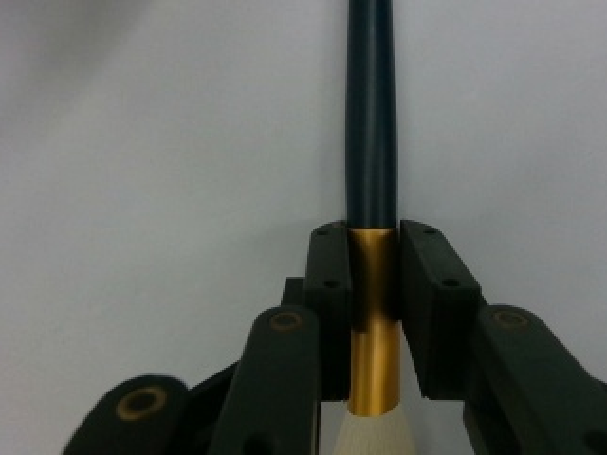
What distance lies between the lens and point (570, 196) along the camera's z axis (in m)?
0.103

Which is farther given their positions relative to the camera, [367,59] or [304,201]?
[304,201]

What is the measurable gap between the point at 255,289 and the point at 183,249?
0.021m

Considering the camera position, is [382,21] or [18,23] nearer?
[382,21]

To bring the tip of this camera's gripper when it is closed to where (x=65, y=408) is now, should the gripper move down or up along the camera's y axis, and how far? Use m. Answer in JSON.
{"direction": "down", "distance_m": 0.041}

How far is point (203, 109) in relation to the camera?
10.5cm

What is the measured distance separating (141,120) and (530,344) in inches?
3.89

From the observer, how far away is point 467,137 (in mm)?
103

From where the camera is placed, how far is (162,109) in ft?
0.348

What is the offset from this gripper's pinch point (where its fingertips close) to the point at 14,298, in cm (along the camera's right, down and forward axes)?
(-9.4, 1.1, 0.1)

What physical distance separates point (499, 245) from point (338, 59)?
64mm

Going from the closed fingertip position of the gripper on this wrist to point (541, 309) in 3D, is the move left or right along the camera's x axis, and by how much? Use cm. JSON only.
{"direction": "right", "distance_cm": 4.5}

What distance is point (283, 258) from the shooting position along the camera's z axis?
108 mm

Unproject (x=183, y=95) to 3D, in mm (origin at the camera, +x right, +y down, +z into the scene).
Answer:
(-30, -33, 105)

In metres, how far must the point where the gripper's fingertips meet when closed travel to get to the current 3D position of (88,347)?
0.080

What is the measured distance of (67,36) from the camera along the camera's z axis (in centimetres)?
10.5

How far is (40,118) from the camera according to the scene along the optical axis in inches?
4.25

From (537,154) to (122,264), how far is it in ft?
0.366

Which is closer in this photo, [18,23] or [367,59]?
[367,59]

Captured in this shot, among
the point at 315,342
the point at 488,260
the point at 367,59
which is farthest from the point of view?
the point at 488,260

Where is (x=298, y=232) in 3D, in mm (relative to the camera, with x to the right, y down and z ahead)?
(-1, 1, 107)

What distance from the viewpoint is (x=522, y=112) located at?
0.332 feet

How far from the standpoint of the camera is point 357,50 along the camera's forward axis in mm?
86

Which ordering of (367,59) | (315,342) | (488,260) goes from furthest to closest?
1. (488,260)
2. (367,59)
3. (315,342)

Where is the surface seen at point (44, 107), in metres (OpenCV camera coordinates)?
(-0.064, -0.030, 0.108)

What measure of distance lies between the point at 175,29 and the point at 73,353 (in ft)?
0.288

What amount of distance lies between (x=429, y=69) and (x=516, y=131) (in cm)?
2.8
